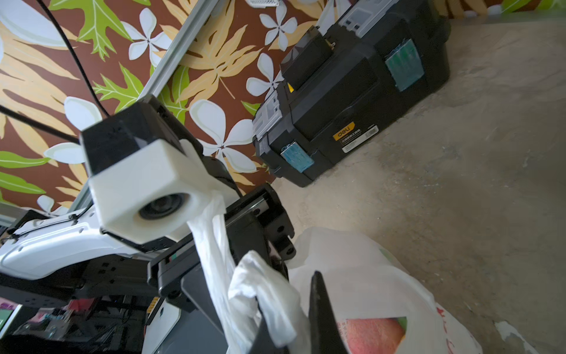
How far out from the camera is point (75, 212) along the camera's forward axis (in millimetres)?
237

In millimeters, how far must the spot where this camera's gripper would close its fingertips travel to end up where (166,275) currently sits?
81

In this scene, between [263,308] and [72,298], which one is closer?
[263,308]

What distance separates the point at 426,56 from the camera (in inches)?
13.45

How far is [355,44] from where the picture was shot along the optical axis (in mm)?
352

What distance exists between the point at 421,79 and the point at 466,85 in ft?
0.261

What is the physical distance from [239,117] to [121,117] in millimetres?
528

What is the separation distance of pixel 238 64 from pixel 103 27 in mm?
278

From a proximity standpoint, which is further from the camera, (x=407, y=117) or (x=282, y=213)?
(x=407, y=117)

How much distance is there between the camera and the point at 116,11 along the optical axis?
0.401m

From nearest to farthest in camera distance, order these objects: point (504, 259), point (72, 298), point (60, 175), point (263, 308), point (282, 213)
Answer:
point (263, 308), point (282, 213), point (504, 259), point (72, 298), point (60, 175)

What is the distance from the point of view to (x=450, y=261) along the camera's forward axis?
10.89 inches

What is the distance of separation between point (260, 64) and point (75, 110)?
446 millimetres

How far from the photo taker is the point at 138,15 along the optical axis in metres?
0.413

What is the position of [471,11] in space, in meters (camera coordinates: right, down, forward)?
(0.423, -0.341, 0.441)

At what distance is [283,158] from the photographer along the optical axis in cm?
45.6

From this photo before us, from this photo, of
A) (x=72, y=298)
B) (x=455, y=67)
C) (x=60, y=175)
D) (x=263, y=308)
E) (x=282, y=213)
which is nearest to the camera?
(x=263, y=308)

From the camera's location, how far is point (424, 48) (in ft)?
1.089

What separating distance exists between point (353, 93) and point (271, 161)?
214mm

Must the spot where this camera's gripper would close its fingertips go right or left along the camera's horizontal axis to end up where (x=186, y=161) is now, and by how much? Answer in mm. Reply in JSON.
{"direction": "left", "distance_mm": 42}

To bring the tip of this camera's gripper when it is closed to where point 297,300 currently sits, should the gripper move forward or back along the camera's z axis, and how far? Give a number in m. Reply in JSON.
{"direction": "back", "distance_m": 0.018}

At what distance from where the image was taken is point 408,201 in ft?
1.146

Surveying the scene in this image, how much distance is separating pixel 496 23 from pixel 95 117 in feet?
2.847

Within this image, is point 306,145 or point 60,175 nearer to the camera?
point 306,145

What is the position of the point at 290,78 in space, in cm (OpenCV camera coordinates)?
(1.8, -19.1, 41.6)

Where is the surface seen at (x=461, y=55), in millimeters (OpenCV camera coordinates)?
(363, -226, 399)

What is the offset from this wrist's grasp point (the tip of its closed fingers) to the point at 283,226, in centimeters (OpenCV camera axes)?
(0.1, -1.2, 7.2)
